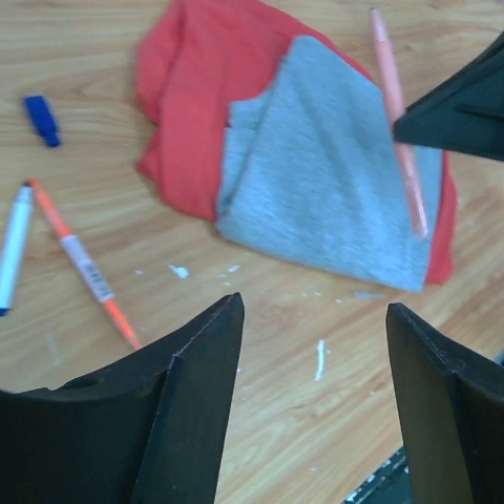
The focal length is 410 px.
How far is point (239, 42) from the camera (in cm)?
33.9
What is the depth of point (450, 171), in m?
0.484
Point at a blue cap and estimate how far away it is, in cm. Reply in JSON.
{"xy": [37, 105], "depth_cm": 26.8}
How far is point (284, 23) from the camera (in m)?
0.372
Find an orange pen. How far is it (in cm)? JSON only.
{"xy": [71, 244], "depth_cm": 26.6}
